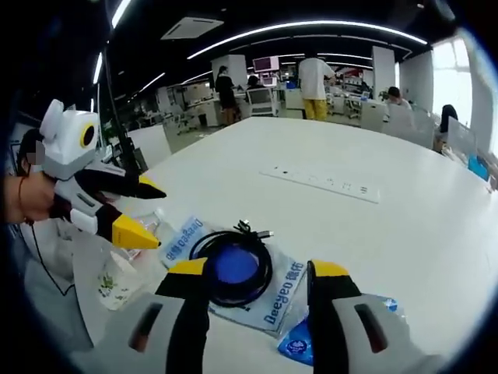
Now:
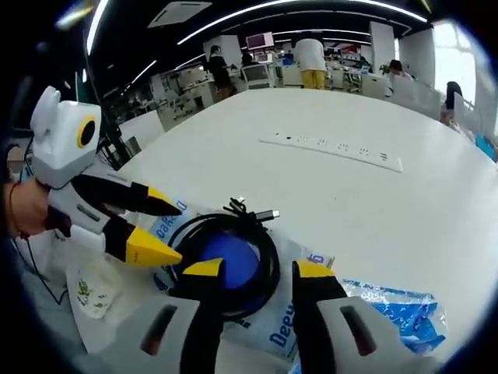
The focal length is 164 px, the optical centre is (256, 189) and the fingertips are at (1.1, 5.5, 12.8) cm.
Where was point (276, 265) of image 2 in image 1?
[270, 269]
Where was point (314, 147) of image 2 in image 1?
[306, 182]
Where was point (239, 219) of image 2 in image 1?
[244, 236]
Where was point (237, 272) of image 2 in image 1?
[240, 272]
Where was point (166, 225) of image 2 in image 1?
[186, 237]
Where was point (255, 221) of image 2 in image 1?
[256, 238]
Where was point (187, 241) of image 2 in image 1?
[205, 250]
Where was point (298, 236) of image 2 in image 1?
[286, 250]
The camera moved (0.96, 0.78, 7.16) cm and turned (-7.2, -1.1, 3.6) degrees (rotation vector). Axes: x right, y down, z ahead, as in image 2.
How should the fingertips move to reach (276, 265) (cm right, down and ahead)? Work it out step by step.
Same point in image 1: (270, 269)
Lens distortion: too large to triangulate
Depth ≈ 13.3 cm
Right of the camera ≈ 1.8 cm
Down from the camera ≈ 6.6 cm
Offset = (right, down, depth) - fingertips = (1.8, 6.6, 13.3) - (1.1, 5.5, 12.8) = (0.7, 1.1, 0.5) cm
Between the fingers? maybe
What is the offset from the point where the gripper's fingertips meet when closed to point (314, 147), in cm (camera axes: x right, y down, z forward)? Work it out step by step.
Same point in image 1: (306, 182)
Lens distortion: too large to triangulate
Depth ≈ 28.9 cm
Right of the camera ≈ 11.1 cm
Down from the camera ≈ -7.9 cm
Offset = (right, down, depth) - fingertips = (11.1, -7.9, 28.9) - (1.1, 5.5, 12.8) = (10.0, -13.4, 16.1) cm
Between the fingers? no
